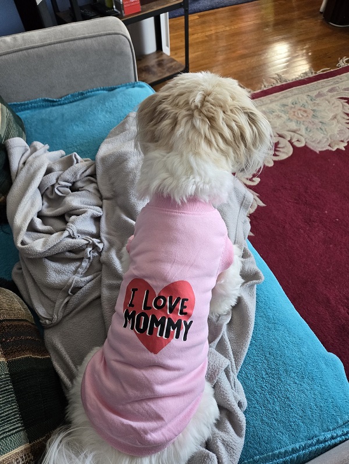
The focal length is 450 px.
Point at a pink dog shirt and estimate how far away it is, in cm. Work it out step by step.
Pixel: (158, 328)
Edges: (127, 453), (193, 199)
Span in pixels = sqrt((193 - 127)^2 + (453 - 199)^2) = 262 px
True span ≈ 31.0 cm
Depth = focal length * true span / span in pixels = 450 * 31.0 / 262 = 53.2 cm
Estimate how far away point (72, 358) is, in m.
0.633
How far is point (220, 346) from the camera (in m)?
0.643
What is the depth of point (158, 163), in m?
0.583
